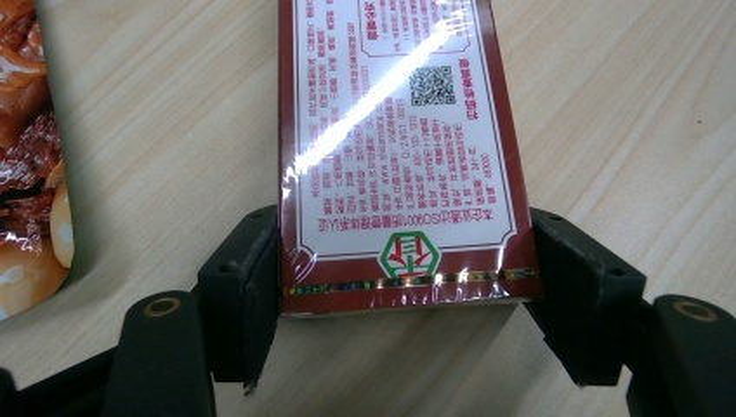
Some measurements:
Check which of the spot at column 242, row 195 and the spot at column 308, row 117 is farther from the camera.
The spot at column 242, row 195
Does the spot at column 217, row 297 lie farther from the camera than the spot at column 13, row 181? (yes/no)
No
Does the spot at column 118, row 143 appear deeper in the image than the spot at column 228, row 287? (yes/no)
Yes
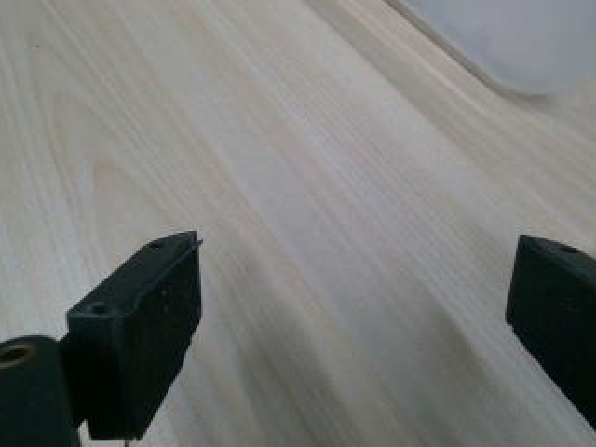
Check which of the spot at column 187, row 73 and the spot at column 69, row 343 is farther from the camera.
The spot at column 187, row 73
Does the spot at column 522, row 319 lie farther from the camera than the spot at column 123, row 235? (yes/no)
No
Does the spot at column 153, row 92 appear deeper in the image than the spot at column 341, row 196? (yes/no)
Yes
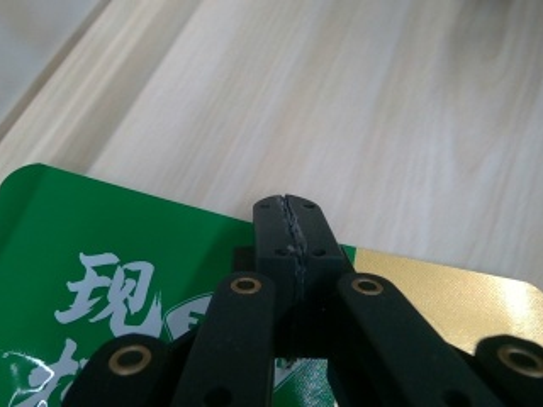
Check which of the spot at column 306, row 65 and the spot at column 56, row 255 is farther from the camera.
The spot at column 306, row 65
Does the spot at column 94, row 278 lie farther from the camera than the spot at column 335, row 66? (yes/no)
No
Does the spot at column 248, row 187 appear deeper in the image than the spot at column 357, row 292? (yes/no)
Yes
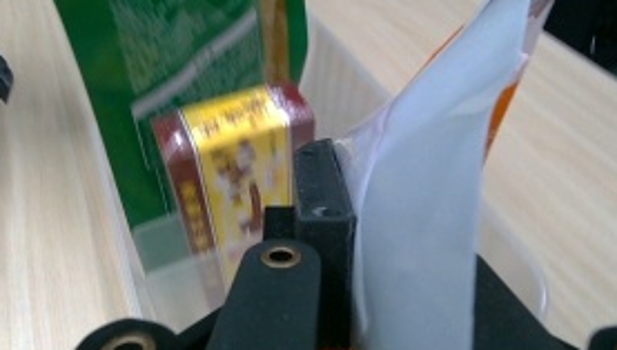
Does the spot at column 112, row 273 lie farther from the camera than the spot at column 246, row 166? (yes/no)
Yes
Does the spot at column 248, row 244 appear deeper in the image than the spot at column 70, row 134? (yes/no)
No
